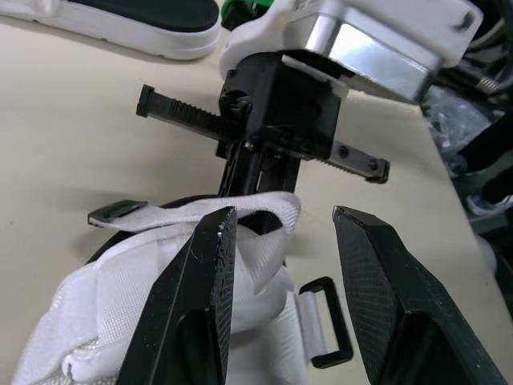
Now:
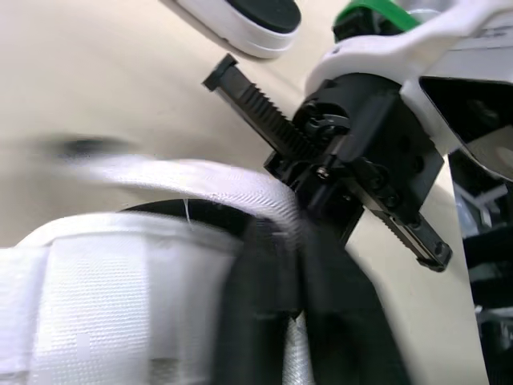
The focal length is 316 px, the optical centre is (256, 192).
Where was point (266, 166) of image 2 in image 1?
[216, 154]
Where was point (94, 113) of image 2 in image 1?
[76, 163]
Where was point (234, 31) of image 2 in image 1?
[165, 46]
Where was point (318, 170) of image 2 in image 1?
[245, 145]
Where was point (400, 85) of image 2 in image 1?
[280, 53]
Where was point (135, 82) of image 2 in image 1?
[99, 124]
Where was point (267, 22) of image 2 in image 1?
[191, 27]
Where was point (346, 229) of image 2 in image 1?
[285, 181]
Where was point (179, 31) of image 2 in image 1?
[119, 66]
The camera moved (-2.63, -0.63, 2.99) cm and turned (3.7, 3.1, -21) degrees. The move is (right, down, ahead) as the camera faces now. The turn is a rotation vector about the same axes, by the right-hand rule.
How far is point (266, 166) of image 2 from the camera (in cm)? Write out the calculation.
Same point in image 1: (216, 154)
Lens distortion: small
With the camera's turn undone = (216, 154) rotated by (-3.7, -3.1, 21) degrees = (212, 159)
Disparity in x = 212 - 266 = -54 px
Pixels from centre = 212 - 256 = -44 px
Depth = (focal length * move right - pixels from centre * move ahead) / disparity = (316 * (-2.63) - (-44) * 2.99) / (-54) = (-831.08 - (-131.56)) / (-54) = -699.52 / (-54) = 13.0 cm
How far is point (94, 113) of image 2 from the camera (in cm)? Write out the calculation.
Same point in image 1: (76, 163)
Lens distortion: small
With the camera's turn undone = (76, 163) rotated by (-3.7, -3.1, 21) degrees = (74, 116)
Disparity in x = 74 - 94 = -20 px
Pixels from centre = 74 - 256 = -182 px
Depth = (focal length * move right - pixels from centre * move ahead) / disparity = (316 * (-2.63) - (-182) * 2.99) / (-20) = (-831.08 - (-544.18)) / (-20) = -286.9 / (-20) = 14.3 cm
